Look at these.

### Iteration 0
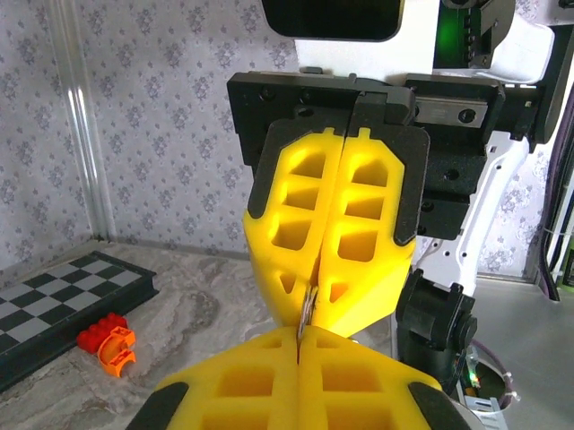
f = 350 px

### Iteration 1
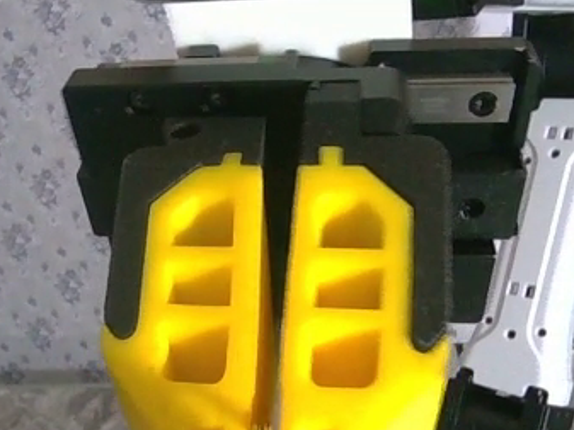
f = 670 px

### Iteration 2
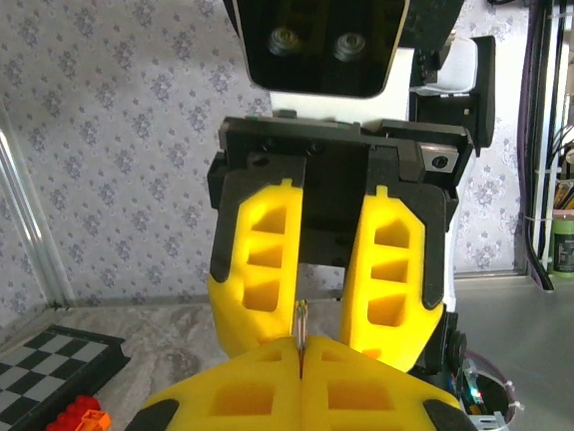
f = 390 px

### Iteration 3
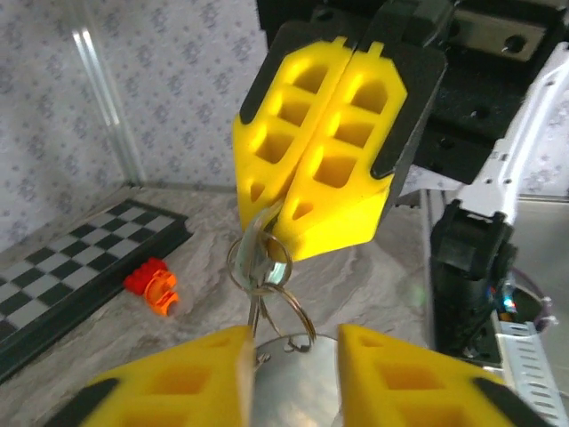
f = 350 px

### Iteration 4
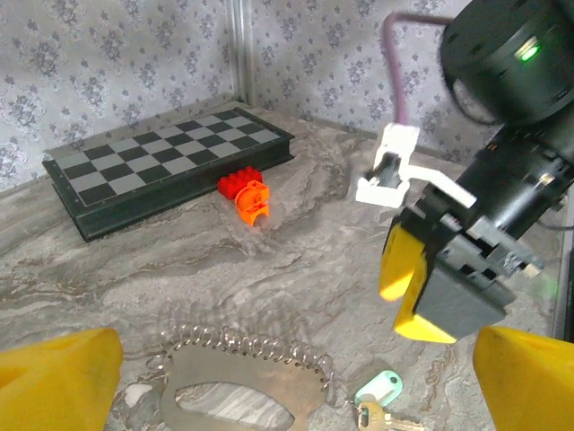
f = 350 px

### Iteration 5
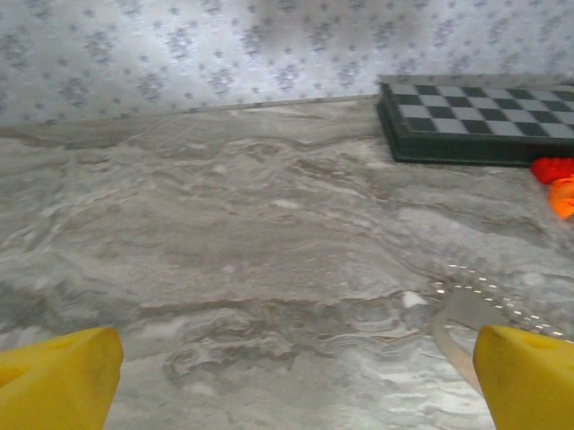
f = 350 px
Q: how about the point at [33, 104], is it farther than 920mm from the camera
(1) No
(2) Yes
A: 1
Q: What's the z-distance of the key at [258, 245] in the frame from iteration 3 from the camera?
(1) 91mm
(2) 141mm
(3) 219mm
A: 1
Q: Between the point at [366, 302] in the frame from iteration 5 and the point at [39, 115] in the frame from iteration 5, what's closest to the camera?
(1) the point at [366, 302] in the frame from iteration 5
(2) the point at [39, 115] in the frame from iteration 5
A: 1
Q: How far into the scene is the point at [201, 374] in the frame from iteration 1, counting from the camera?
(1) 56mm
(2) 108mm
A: 2
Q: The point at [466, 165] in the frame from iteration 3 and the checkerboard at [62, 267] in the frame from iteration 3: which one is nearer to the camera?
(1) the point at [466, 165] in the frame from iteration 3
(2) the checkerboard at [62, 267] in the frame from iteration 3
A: 1
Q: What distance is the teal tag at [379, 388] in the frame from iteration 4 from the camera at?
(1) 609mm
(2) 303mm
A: 2
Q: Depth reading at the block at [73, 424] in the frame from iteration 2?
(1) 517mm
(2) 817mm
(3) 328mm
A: 1
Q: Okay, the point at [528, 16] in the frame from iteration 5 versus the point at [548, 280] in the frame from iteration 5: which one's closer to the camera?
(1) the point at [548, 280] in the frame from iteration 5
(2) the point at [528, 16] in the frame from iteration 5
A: 1
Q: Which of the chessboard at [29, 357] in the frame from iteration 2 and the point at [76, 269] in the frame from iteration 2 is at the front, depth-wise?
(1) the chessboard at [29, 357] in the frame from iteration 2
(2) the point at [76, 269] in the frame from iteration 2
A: 1
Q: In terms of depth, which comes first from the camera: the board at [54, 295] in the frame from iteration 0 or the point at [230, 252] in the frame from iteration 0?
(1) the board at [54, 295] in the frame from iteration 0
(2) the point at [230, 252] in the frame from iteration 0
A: 1
